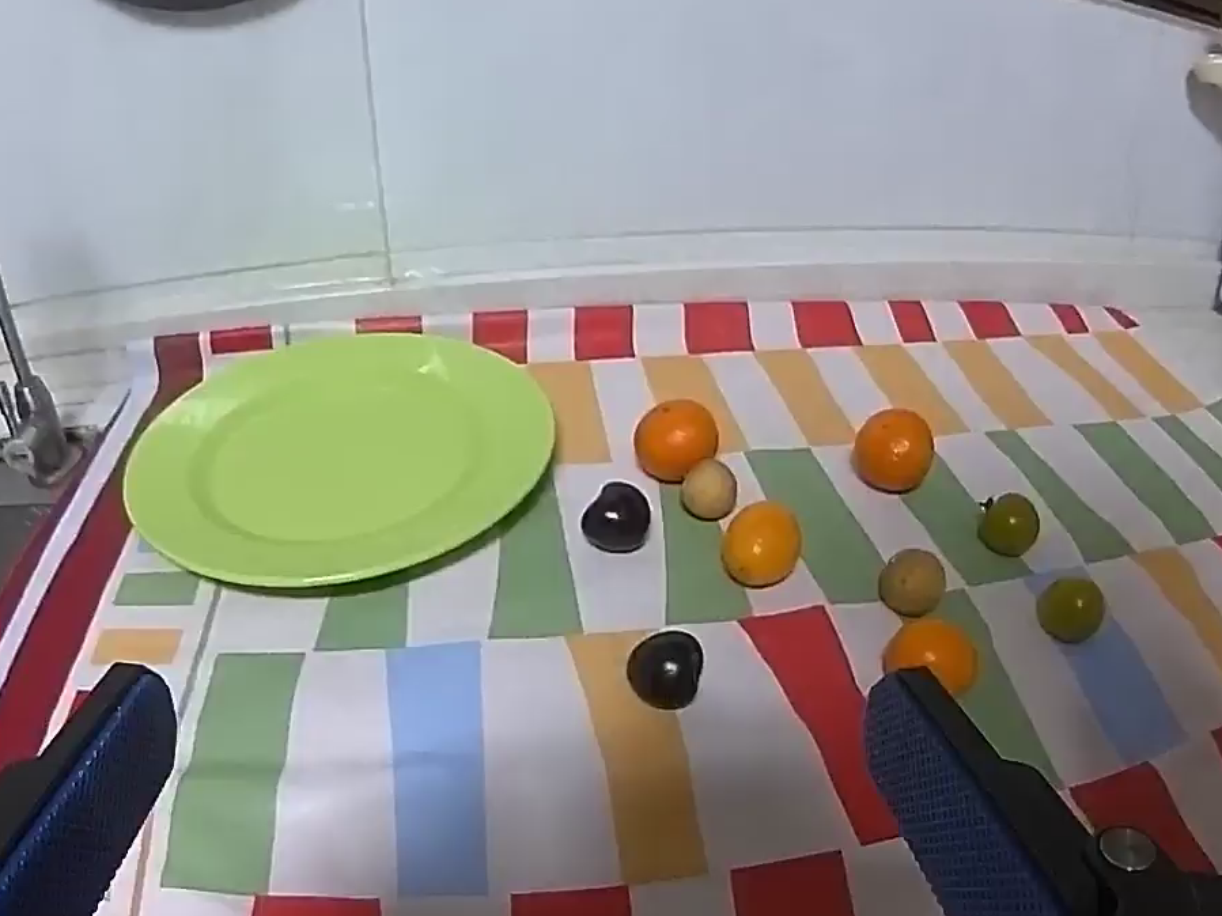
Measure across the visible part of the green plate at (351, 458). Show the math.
Real size ≈ 21.5 cm
Opposite edges: (127, 509), (550, 411)
Apparent size = √((550 − 127)² + (509 − 411)²) = 434 px
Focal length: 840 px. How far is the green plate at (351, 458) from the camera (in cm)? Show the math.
Distance = focal length × real size / apparent size = 840 × 21.5 / 434 = 41.6 cm
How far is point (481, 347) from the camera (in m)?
0.515
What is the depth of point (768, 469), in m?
0.401
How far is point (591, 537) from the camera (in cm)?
35.2
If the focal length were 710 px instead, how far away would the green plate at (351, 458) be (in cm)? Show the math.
Distance = focal length × real size / apparent size = 710 × 21.5 / 434 = 35.2 cm
